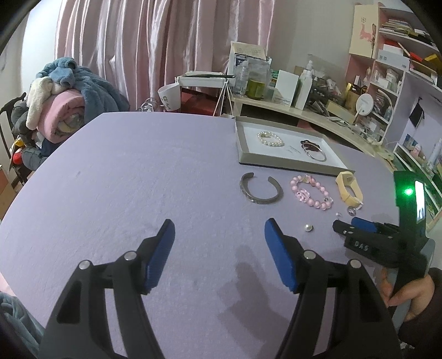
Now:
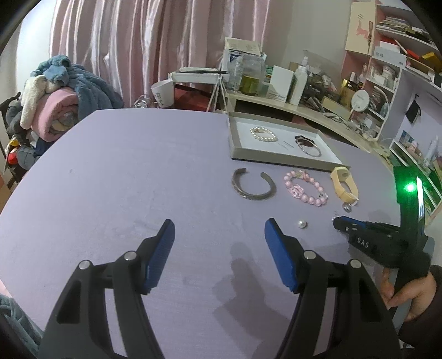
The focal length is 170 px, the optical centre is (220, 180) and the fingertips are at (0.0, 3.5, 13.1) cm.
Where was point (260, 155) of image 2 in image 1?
[267, 160]
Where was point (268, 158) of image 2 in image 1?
[275, 163]
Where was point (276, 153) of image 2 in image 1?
[283, 158]
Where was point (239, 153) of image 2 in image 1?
[247, 158]
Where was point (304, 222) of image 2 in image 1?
[311, 226]
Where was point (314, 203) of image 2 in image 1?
[320, 207]
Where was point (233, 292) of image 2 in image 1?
[237, 295]
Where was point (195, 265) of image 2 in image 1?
[200, 268]
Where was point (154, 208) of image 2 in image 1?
[162, 212]
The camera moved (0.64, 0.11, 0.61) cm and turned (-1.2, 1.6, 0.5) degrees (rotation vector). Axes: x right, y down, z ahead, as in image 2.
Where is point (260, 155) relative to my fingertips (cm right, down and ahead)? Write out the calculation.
In image 1: (267, 160)
Lens distortion: small
Corrected for the turn = (267, 160) rotated by (1.2, -1.6, -0.5) degrees = (262, 156)
Disparity in x = 262 - 260 = 2 px, too small to triangulate
Estimated depth ≈ 30.7 cm
Right of the camera ≈ 7.4 cm
Down from the camera ≈ -4.6 cm
Offset = (right, down, depth) - fingertips = (7.4, -4.6, 30.7) - (0.0, 3.5, 13.1) = (7.4, -8.1, 17.6) cm
Would the fingertips close on that exact spot? no
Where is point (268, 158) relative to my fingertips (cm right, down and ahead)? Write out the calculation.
In image 1: (275, 163)
Lens distortion: small
Corrected for the turn = (275, 163) rotated by (1.2, -1.6, -0.5) degrees = (270, 159)
Disparity in x = 270 - 268 = 2 px, too small to triangulate
Estimated depth ≈ 31.1 cm
Right of the camera ≈ 9.2 cm
Down from the camera ≈ -4.1 cm
Offset = (right, down, depth) - fingertips = (9.2, -4.1, 31.1) - (0.0, 3.5, 13.1) = (9.2, -7.6, 18.0) cm
Would the fingertips close on that exact spot? no
